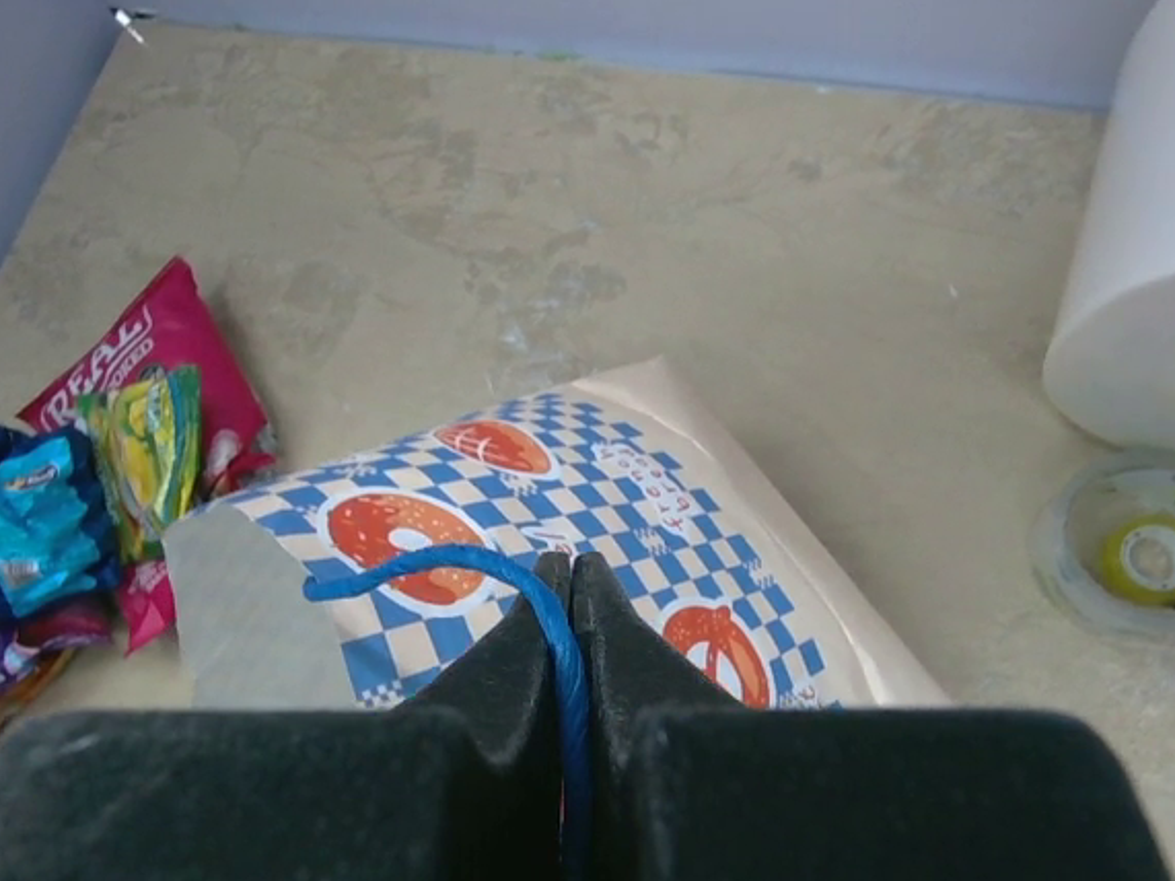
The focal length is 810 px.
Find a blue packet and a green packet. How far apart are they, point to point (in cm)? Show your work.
Blue packet: at (13, 536), depth ≈ 52.9 cm
Green packet: at (145, 427), depth ≈ 54.1 cm
Offset across the image ≈ 11.0 cm
Depth offset = 54.1 - 52.9 = 1.2 cm
Distance = √(offset across the image² + depth offset²) = √(11.0² + 1.2²) = 11.1 cm
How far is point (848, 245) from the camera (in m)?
0.545
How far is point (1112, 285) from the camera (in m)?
0.326
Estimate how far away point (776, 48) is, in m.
0.583
